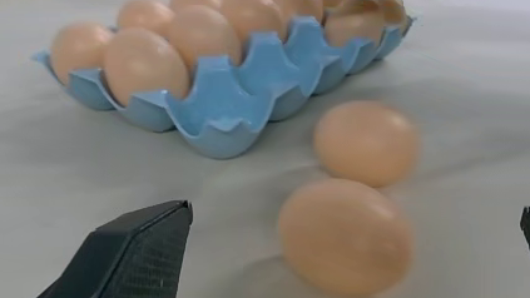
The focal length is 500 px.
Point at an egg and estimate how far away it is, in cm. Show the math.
Position in the image: (79, 43)
Edges: (51, 62), (111, 31)
Size in pixels = sqrt((111 - 51)^2 + (62 - 31)^2) = 68 px
Real size ≈ 3.5 cm
Distance = focal length * real size / size in pixels = 500 * 3.5 / 68 = 25.7 cm
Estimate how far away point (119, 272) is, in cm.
6.9
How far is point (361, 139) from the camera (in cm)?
21.6
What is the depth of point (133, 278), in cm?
7.3
